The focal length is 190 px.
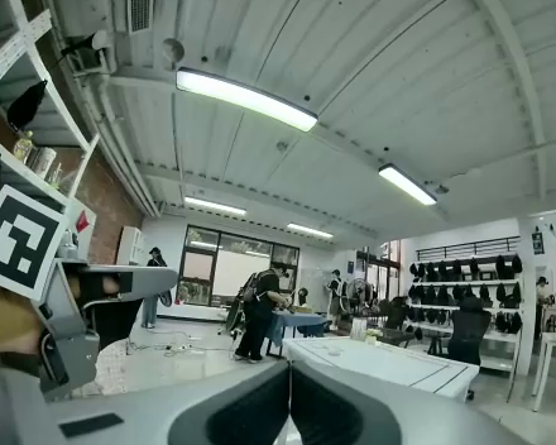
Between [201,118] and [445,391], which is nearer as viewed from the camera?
[445,391]

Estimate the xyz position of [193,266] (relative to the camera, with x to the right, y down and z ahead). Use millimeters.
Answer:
(-2209, 1067, 4685)

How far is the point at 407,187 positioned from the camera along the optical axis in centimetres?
224.1

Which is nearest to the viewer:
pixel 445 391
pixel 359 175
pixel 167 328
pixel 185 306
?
pixel 445 391

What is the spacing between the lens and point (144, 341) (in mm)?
2283

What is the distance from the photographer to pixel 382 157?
2.372 m

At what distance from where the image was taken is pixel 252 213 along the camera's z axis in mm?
4807

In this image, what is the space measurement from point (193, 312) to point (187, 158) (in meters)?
3.617

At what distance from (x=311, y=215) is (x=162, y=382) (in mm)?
3860

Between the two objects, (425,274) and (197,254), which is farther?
(197,254)

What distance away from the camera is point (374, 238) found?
15.314 feet

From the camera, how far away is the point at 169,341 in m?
2.510

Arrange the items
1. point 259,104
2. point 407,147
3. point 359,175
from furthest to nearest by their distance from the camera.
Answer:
point 359,175 > point 407,147 > point 259,104

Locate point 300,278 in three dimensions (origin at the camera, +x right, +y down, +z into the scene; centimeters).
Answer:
(59.2, 150.0, 491.9)

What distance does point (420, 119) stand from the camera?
1.680m

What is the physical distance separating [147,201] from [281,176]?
2883mm

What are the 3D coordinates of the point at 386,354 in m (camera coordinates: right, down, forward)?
(0.531, 0.622, 0.694)

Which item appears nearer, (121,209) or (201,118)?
(201,118)

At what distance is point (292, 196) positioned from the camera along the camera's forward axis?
3.842 meters

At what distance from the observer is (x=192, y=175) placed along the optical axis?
3406mm

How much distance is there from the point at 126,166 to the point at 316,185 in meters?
3.025

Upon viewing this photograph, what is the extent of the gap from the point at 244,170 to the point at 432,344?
370.9cm

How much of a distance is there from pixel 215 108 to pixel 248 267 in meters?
3.901
